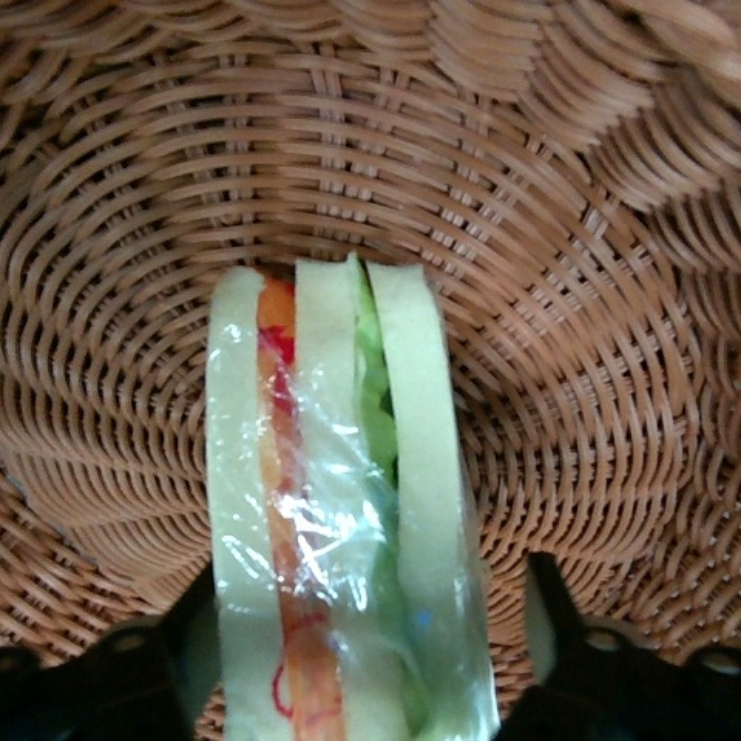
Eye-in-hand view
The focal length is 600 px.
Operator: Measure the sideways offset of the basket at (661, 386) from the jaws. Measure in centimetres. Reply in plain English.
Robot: Measured left/right from the fingertips, the basket at (661, 386) sits 7.1 cm right.
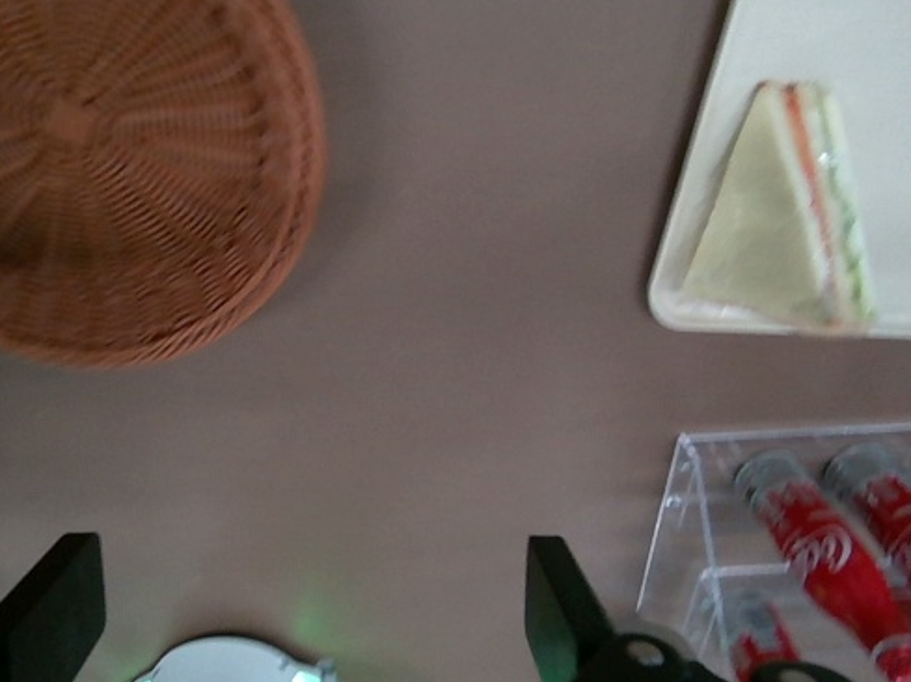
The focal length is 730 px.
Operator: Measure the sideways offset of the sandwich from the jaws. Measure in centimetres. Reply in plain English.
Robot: Measured left/right from the fingertips, the sandwich sits 24.8 cm right.
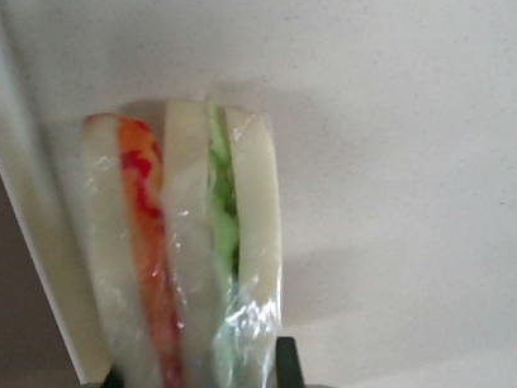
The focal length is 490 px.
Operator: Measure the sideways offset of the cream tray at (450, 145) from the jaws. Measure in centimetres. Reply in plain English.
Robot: Measured left/right from the fingertips, the cream tray at (450, 145) sits 7.9 cm right.
